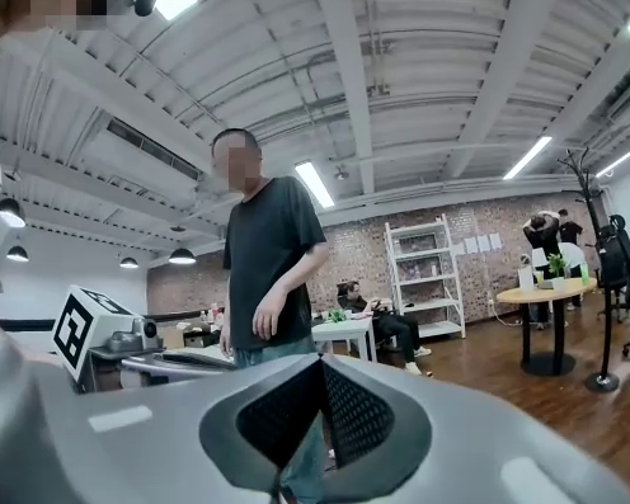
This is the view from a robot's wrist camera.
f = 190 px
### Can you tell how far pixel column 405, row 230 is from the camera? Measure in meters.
2.9 m.

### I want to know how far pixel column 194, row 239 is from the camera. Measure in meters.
Around 5.1 m.

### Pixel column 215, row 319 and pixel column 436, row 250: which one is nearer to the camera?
Going with pixel column 215, row 319.

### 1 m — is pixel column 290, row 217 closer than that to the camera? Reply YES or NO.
YES.

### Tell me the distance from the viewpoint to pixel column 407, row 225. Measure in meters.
That's 3.5 m.

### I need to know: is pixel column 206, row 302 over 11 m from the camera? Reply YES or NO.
NO.

